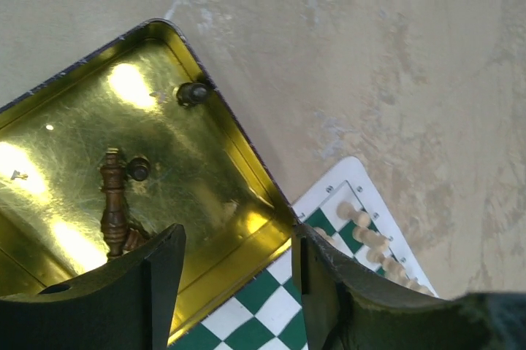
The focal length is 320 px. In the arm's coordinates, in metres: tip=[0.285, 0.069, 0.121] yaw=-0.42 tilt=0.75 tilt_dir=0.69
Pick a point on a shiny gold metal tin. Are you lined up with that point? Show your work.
Shiny gold metal tin: pixel (25, 197)
Going straight down, the gripper lands at: (195, 187)
Gap right in the picture ~ -0.113 m
Gap up in the picture ~ 0.000 m
Picture right, in the arm's axes = (cos(yaw), sin(yaw)) = (cos(-0.42), sin(-0.42)) = (0.913, -0.408)
Picture up, in the arm's axes = (-sin(yaw), cos(yaw)) = (0.408, 0.913)
Move = gap right * picture right + gap up * picture up = -0.113 * (0.913, -0.408) + 0.000 * (0.408, 0.913) = (-0.103, 0.046) m
New position = tip + move = (0.285, 0.069) + (-0.103, 0.046) = (0.182, 0.115) m
Length of the move = sqrt((-0.103)**2 + 0.046**2) = 0.113 m
Lined up (within 0.02 m)? 0.113 >= 0.02, so no
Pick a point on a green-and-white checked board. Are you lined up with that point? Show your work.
Green-and-white checked board: pixel (257, 321)
Going straight down, the gripper lands at: (195, 187)
Gap right in the picture ~ 0.055 m
Gap up in the picture ~ -0.134 m
Picture right, in the arm's axes = (cos(yaw), sin(yaw)) = (cos(-0.42), sin(-0.42)) = (0.913, -0.408)
Picture up, in the arm's axes = (-sin(yaw), cos(yaw)) = (0.408, 0.913)
Move = gap right * picture right + gap up * picture up = 0.055 * (0.913, -0.408) + (-0.134) * (0.408, 0.913) = (-0.004, -0.145) m
New position = tip + move = (0.285, 0.069) + (-0.004, -0.145) = (0.281, -0.076) m
Length of the move = sqrt((-0.004)**2 + (-0.145)**2) = 0.145 m
Lined up (within 0.02 m)? 0.145 >= 0.02, so no
